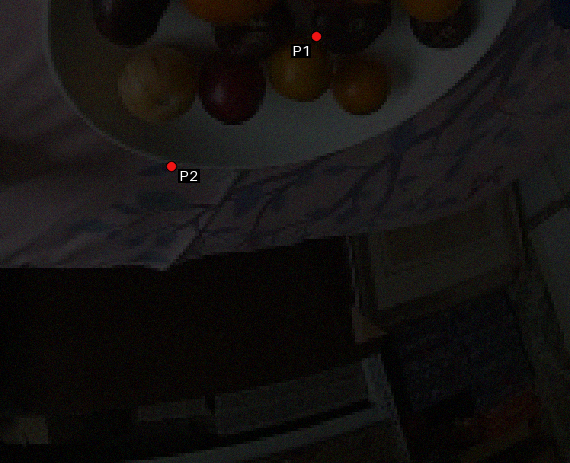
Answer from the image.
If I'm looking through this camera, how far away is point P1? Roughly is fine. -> The camera sees point P1 at a depth of 24cm.
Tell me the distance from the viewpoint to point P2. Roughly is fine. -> The distance from the camera to point P2 comes out to 35cm.
